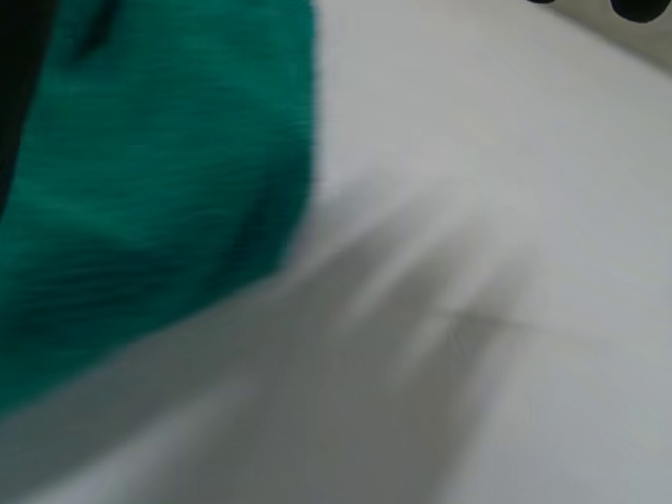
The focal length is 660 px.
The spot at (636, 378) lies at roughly twenty-six centimetres from the camera.
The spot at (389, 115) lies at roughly thirty-five centimetres from the camera.
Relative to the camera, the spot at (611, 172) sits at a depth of thirty-nine centimetres.
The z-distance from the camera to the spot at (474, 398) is twenty-two centimetres.
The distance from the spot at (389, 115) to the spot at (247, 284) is sixteen centimetres.
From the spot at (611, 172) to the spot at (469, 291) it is eighteen centimetres.
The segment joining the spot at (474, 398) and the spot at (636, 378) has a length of eight centimetres.
